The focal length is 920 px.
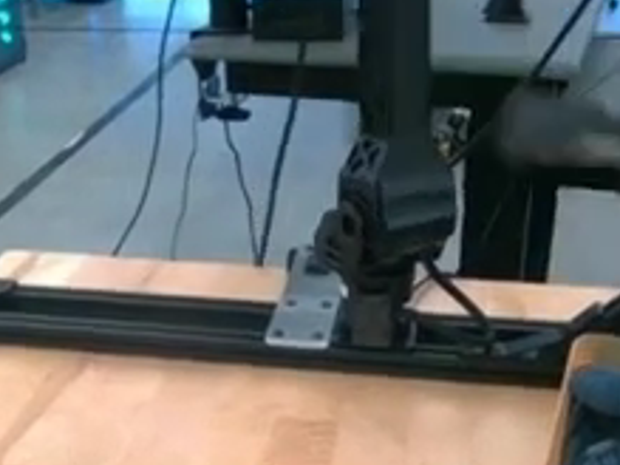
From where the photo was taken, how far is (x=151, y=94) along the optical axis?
4.75 meters

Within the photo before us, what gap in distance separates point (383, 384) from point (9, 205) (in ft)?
9.70

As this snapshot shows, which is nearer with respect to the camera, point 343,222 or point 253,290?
point 343,222

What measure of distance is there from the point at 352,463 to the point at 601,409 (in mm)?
170

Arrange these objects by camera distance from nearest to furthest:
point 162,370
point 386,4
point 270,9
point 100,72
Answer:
point 386,4
point 162,370
point 270,9
point 100,72

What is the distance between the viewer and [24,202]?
135.14 inches

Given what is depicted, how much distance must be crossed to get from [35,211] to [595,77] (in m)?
2.53

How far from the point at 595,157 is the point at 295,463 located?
32.1 centimetres

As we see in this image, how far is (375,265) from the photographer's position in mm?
692

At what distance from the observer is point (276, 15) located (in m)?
1.13

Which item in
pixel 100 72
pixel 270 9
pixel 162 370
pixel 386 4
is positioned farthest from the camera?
pixel 100 72

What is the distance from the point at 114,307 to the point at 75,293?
0.148 feet

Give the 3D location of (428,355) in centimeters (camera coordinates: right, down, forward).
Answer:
(9.1, 9.6, 71.2)

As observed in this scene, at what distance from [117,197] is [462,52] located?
258.2 centimetres

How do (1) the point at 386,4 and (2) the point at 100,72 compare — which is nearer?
(1) the point at 386,4

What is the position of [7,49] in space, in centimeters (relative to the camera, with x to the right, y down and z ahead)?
(-169.0, -100.6, 516.1)

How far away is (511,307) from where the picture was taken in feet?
2.66

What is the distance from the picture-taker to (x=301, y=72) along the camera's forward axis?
112.0 centimetres

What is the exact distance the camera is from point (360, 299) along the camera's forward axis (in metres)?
0.71

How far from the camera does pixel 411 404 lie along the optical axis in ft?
2.22

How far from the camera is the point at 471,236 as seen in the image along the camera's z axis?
1129 mm

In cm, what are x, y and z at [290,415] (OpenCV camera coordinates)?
(-1.5, 13.4, 66.3)
